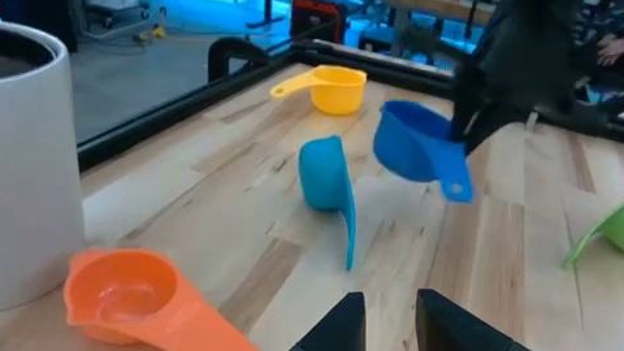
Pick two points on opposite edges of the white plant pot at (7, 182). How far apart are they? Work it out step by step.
Physical size ≈ 17.6 cm
Edges: (7, 22), (7, 308)
Apparent size = 308 - 22 = 286 px
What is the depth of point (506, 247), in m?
0.39
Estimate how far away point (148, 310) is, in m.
0.26
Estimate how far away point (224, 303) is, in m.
0.29
